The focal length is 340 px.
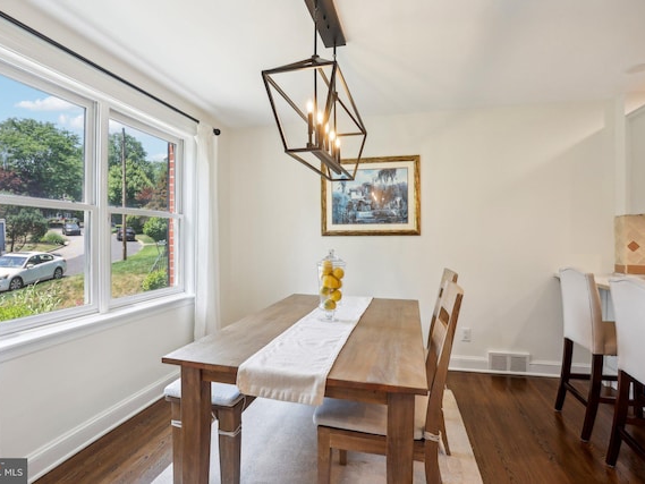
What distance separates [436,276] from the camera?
10.6 feet

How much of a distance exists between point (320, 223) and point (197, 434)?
2407mm

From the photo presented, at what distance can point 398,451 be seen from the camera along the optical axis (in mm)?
1148

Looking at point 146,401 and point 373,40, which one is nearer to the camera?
point 373,40

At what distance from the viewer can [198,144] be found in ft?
9.84

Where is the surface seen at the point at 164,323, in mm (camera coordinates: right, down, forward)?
(-1269, 657, 2678)

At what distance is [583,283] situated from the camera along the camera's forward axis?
222cm

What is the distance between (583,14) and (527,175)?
1.46 meters

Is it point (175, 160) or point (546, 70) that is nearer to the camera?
point (546, 70)

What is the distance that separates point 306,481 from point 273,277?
2135 mm

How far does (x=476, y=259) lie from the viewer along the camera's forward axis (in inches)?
125

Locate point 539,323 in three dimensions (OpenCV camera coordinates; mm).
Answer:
(1920, 728, 3077)

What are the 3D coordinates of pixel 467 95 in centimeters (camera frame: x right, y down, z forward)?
(121, -123, 288)

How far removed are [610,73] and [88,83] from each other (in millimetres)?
3509

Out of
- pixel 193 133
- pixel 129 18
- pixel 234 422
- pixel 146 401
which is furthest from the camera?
pixel 193 133

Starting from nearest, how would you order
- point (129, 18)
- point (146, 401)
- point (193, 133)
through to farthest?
point (129, 18) → point (146, 401) → point (193, 133)

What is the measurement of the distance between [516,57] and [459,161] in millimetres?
1042

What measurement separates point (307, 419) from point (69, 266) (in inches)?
70.2

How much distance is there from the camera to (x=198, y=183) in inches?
120

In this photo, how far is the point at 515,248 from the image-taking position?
3.11 meters

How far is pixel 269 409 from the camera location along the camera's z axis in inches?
91.9

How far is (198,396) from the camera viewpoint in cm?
130

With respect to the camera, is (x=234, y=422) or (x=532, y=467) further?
(x=532, y=467)
